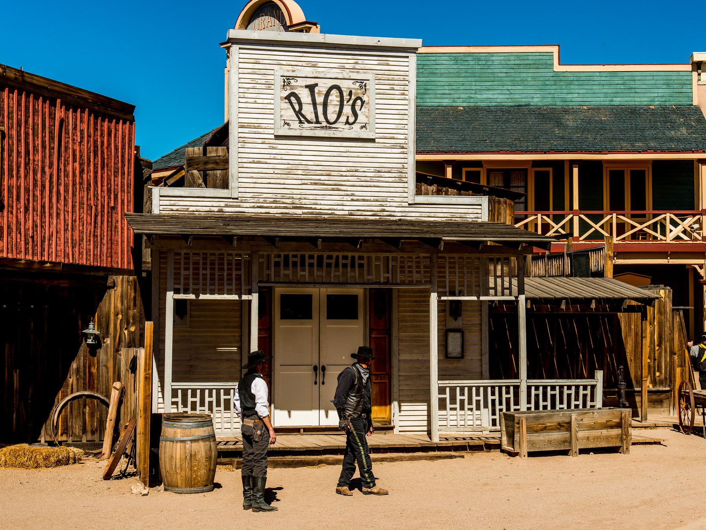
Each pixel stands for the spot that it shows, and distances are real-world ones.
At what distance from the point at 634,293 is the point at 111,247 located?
28.8ft

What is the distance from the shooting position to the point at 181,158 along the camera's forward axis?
2221 centimetres

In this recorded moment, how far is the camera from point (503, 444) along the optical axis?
1080 cm

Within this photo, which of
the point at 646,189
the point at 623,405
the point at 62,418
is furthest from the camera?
the point at 646,189

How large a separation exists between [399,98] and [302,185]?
2201 mm

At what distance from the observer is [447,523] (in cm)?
749

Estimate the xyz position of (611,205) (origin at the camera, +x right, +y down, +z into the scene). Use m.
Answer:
(7.76, -1.78, 22.46)

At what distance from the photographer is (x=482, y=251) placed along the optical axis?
1131cm

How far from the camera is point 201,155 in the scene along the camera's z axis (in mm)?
12285

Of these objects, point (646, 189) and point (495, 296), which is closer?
point (495, 296)

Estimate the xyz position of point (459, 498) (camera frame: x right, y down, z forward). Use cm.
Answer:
(121, 265, 850)

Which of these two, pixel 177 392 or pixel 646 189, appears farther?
pixel 646 189

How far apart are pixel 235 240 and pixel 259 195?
211 centimetres

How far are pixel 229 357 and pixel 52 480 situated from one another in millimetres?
3301

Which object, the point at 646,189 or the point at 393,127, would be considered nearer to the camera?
the point at 393,127

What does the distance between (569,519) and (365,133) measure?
6973 mm

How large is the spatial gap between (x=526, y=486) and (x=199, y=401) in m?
4.54

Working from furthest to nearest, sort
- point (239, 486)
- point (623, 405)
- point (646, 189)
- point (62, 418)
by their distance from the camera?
point (646, 189) > point (623, 405) > point (62, 418) > point (239, 486)

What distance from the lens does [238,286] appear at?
445 inches

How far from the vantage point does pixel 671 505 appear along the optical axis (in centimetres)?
812

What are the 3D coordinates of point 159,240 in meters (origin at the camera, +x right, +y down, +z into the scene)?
(-2.68, -0.34, 10.45)

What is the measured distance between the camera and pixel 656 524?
739 centimetres

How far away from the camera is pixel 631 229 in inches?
860
